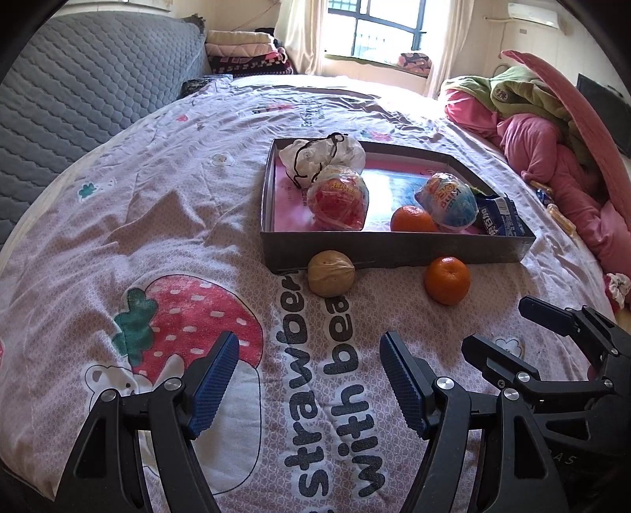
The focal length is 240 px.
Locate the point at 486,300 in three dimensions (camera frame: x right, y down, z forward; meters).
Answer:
(0.156, 0.027, 0.176)

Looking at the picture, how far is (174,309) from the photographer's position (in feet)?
0.472

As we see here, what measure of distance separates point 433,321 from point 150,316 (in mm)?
204

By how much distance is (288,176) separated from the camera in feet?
0.932

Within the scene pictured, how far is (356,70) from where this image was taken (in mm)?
2018

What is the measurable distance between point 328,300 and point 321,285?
0.50 inches

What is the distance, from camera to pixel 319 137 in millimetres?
402

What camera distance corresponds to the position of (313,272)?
0.165 metres

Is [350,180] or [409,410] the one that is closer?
[409,410]

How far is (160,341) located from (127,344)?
0.106 feet

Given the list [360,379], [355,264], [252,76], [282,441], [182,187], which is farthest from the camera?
[252,76]

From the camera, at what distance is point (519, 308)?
0.149m

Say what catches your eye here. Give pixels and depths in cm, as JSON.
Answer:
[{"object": "walnut", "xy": [330, 273], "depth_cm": 16.0}, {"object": "shallow dark box", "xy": [394, 251], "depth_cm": 18.3}, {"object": "pink printed sheet", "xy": [158, 217], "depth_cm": 21.7}]

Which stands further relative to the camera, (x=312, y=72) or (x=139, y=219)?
(x=312, y=72)

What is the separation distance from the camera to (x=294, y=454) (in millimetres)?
104

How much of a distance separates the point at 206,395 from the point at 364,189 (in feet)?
0.620

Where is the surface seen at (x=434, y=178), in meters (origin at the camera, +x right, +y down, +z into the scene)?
(0.127, -0.095, 0.217)

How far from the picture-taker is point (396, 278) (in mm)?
184
